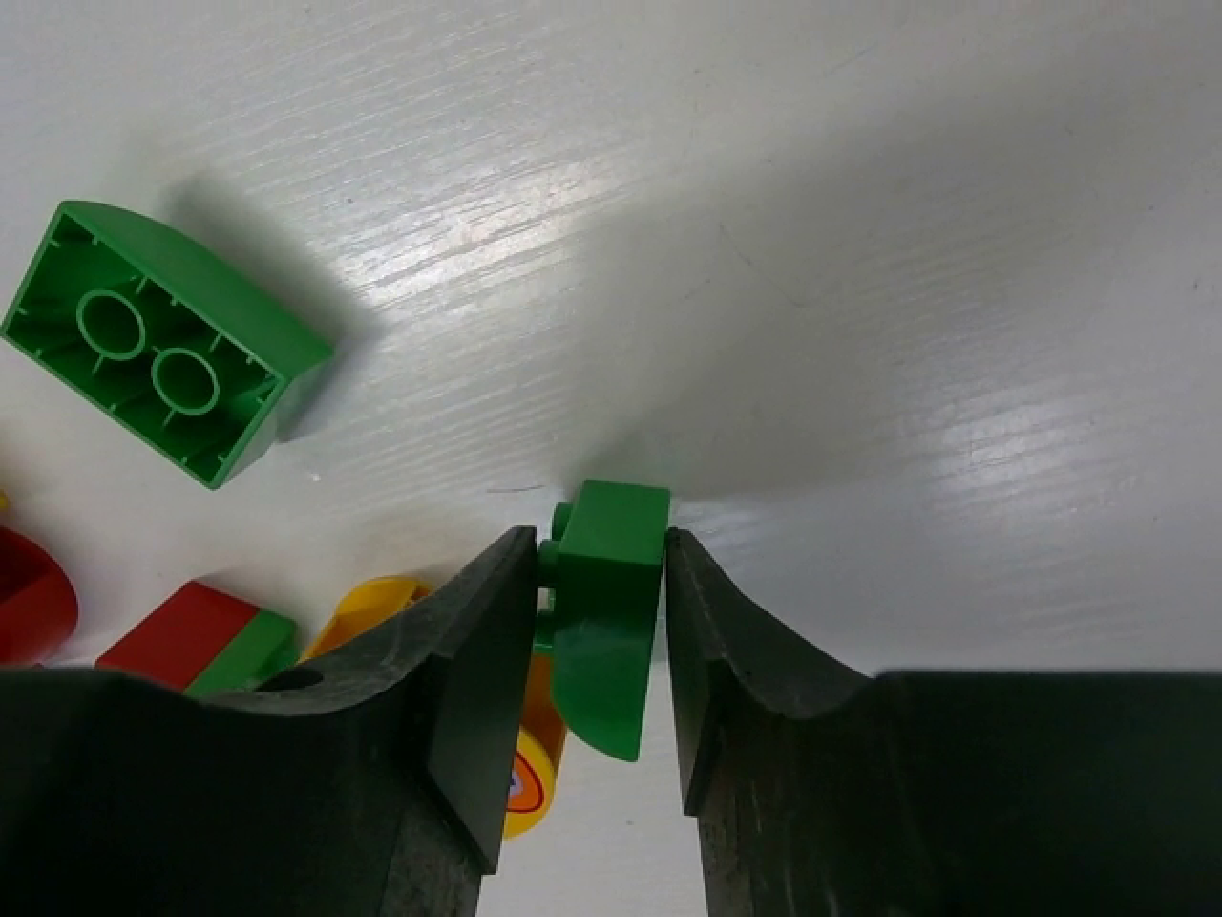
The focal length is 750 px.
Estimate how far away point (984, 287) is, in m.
0.139
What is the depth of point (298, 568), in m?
0.179
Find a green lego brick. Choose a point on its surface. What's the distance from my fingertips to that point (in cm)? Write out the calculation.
Where the fingertips would meet: pixel (598, 549), depth: about 14.9 cm
Green lego brick: pixel (128, 310), depth: about 14.1 cm
Ahead = object depth - fingertip depth = 14.1 - 14.9 = -0.8 cm
Right of the fingertips: about -8.9 cm
Down from the fingertips: about -4.6 cm
Distance = sqrt(ahead^2 + right^2 + down^2) = sqrt((-0.8)^2 + (-8.9)^2 + (-4.6)^2) = 10.1 cm
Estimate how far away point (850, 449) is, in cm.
15.4
